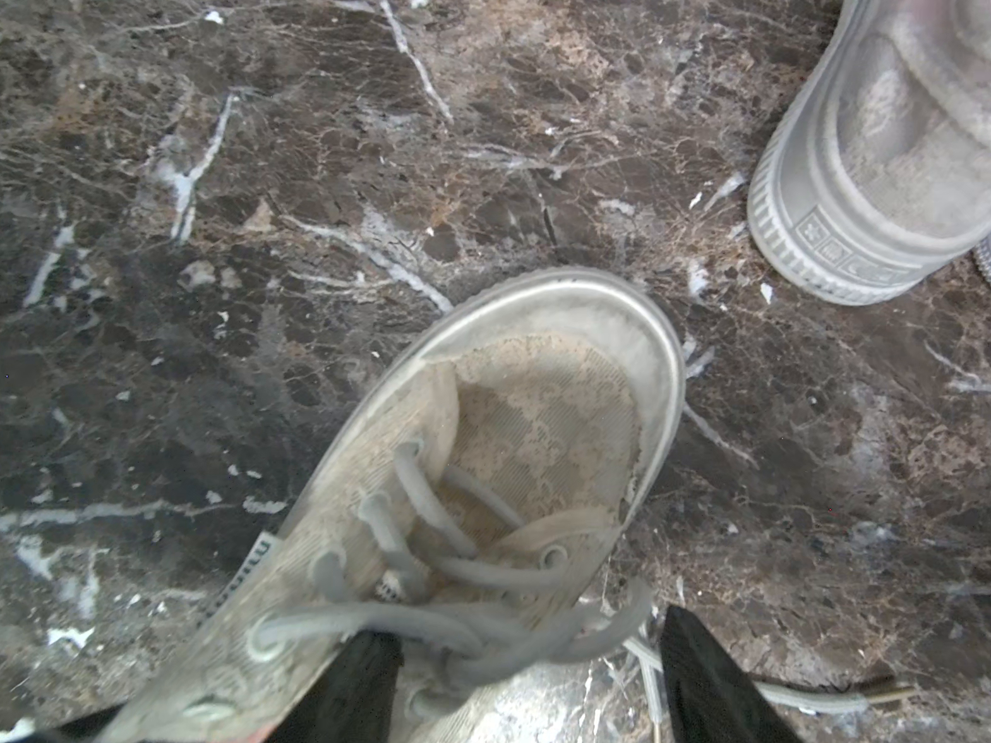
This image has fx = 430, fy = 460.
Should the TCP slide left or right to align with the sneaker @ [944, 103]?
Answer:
right
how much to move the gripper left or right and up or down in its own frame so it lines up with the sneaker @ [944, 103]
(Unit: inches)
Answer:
4.6 right, 4.0 up
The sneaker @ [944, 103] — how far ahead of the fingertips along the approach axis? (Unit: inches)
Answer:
3.1
